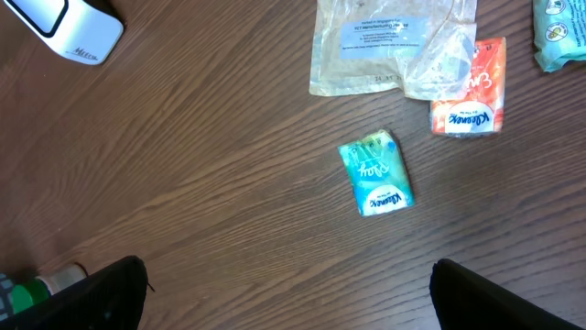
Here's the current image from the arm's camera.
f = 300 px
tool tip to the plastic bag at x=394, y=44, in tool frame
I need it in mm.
88 millimetres right; 59 millimetres up; 203 millimetres forward
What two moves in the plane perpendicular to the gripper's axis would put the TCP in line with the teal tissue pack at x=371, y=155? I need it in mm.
73 millimetres right; 34 millimetres down
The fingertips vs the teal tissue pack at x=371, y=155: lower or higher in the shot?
lower
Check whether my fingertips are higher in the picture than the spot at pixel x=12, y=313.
yes
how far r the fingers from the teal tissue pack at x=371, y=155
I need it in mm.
196 millimetres
